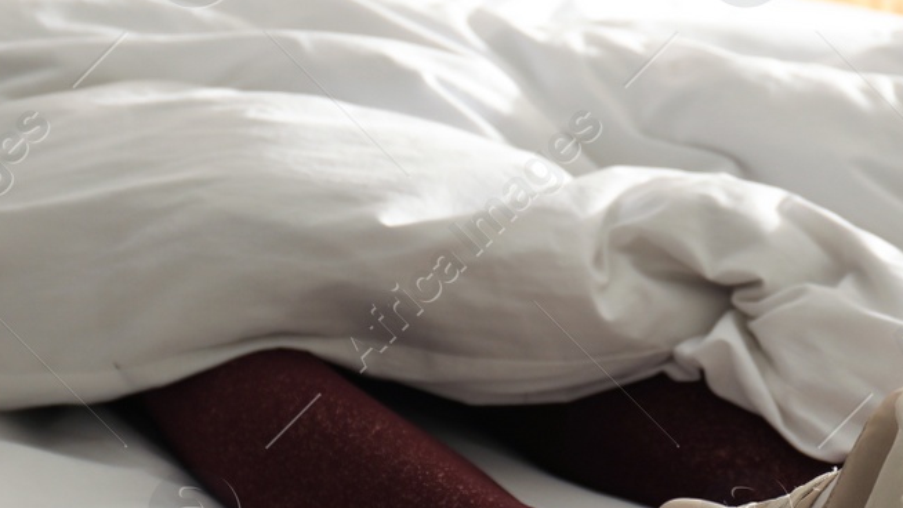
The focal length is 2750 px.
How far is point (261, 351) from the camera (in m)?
1.66
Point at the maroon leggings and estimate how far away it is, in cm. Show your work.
Position in the image: (434, 490)
Edge pixels: (169, 445), (812, 478)
Size in pixels = √((812 − 169)² + (478 − 445)²) = 644 px
Actual size ≈ 37.4 cm
Depth = focal length × actual size / size in pixels = 2750 × 37.4 / 644 = 159.7 cm
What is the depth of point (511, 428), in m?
1.76
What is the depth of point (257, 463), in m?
1.61
